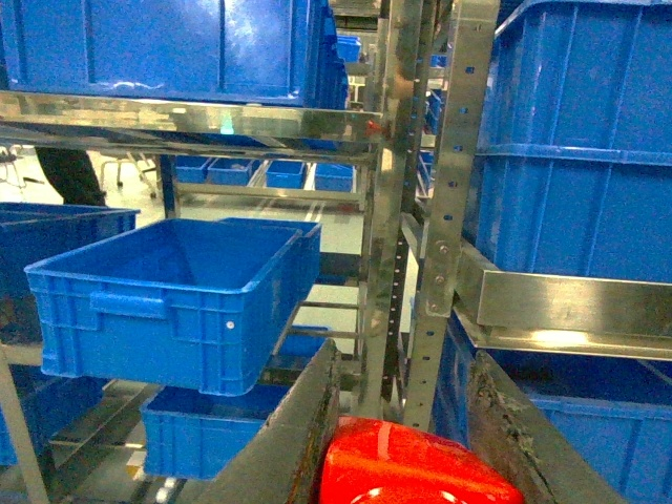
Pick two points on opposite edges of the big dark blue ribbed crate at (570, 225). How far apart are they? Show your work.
True size ≈ 15.2 cm
Endpoints: (567, 274), (576, 148)
Size in pixels = √((576 - 567)² + (274 - 148)²) = 126 px
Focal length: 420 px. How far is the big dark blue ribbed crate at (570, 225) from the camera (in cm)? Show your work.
Distance = focal length × true size / size in pixels = 420 × 15.2 / 126 = 50.7 cm
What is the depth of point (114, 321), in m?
0.56
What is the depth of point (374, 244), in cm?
62.2
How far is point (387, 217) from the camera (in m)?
0.60
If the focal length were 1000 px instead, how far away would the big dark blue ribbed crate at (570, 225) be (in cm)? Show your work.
Distance = focal length × true size / size in pixels = 1000 × 15.2 / 126 = 120.6 cm
